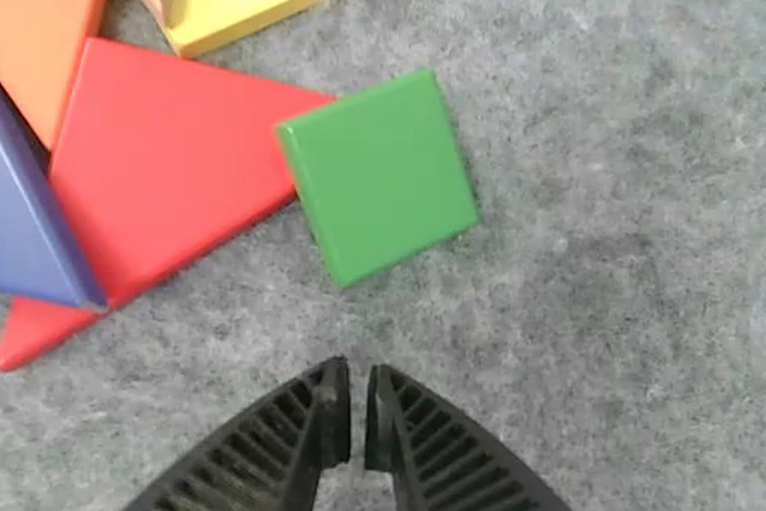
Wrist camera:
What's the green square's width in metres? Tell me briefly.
The green square measures 0.035 metres across.

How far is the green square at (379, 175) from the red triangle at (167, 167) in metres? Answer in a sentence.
The segment joining the green square and the red triangle has a length of 0.042 metres.

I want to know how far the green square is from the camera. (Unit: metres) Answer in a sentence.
The green square appears at a camera distance of 0.135 metres.

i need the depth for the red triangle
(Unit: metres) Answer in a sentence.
The camera sees the red triangle at a depth of 0.136 metres.

